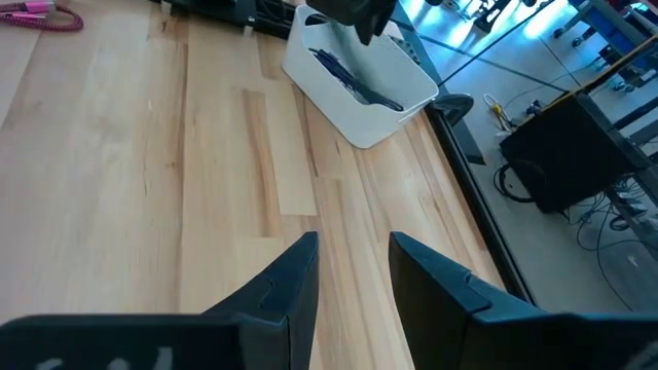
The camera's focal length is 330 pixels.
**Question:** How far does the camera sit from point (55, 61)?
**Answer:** I'd say 322mm.

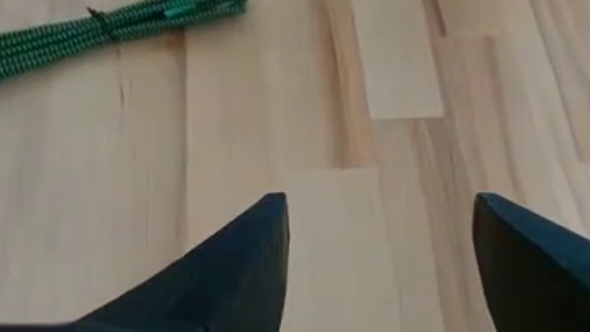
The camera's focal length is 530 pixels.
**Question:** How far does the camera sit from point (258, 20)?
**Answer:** I'd say 291mm.

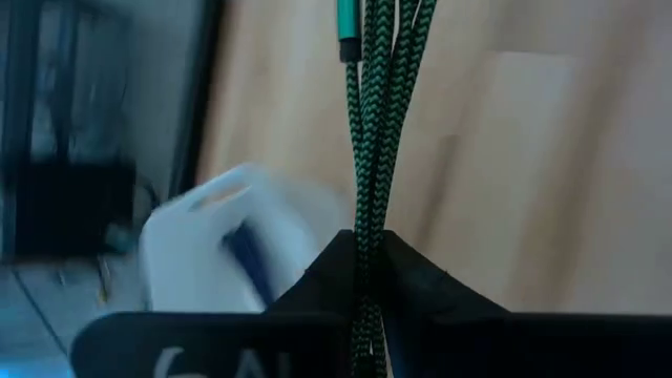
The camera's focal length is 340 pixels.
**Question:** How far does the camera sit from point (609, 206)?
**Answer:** I'd say 161mm.

